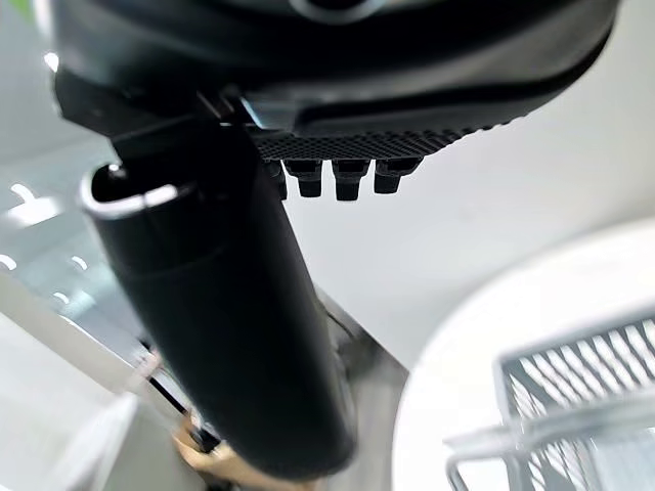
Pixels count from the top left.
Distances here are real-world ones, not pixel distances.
- pixel (264, 420) distance from pixel (485, 99): 7.9 centimetres.
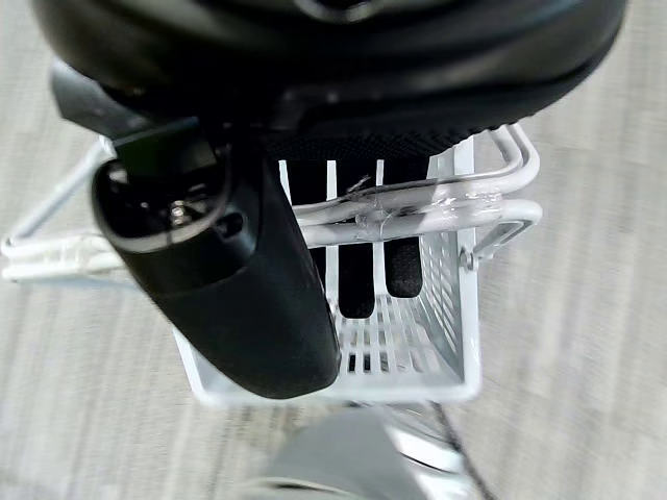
- pixel (317, 324) distance from pixel (147, 26): 6.0 centimetres.
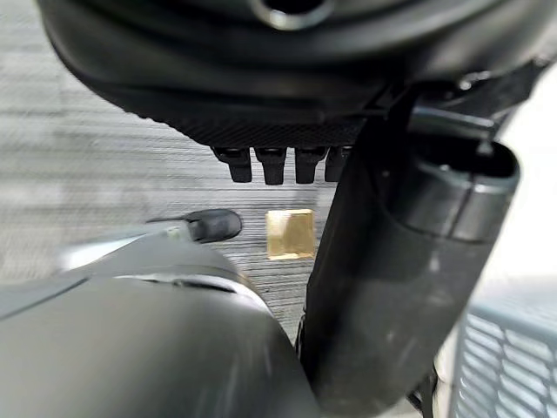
- pixel (24, 168) distance from pixel (23, 170): 0.4 centimetres.
